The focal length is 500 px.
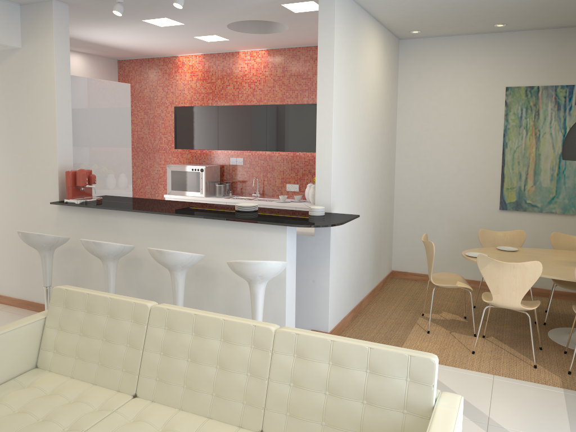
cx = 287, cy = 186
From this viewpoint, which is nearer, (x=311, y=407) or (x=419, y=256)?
(x=311, y=407)

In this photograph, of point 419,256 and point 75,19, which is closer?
point 75,19

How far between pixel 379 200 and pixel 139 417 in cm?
406

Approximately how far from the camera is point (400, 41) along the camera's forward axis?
6.54m

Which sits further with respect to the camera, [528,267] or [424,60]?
[424,60]

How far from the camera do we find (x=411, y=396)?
2.16m

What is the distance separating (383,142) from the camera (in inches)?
239

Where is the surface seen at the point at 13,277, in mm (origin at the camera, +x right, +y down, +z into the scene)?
(-3003, 988, 5441)

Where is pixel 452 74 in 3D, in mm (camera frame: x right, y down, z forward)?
(2079, -1416, 6293)

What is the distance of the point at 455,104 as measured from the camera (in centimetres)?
631

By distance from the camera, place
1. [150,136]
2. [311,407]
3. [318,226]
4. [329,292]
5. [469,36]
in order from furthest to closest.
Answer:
[150,136]
[469,36]
[329,292]
[318,226]
[311,407]

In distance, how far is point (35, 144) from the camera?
5127 mm

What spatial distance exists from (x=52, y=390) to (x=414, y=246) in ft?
16.1

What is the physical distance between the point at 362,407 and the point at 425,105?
4911 mm

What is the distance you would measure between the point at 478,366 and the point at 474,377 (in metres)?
0.23

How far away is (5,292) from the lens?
5515mm

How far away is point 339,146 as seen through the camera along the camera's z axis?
459 centimetres

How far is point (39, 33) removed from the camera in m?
4.97

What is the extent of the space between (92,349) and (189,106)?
18.4 feet

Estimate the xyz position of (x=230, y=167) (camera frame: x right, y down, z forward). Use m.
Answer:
(-0.89, -0.29, 7.79)

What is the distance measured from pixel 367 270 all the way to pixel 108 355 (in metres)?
3.41

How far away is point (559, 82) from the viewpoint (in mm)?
5806

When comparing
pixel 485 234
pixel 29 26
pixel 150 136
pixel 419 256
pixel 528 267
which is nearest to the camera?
pixel 528 267
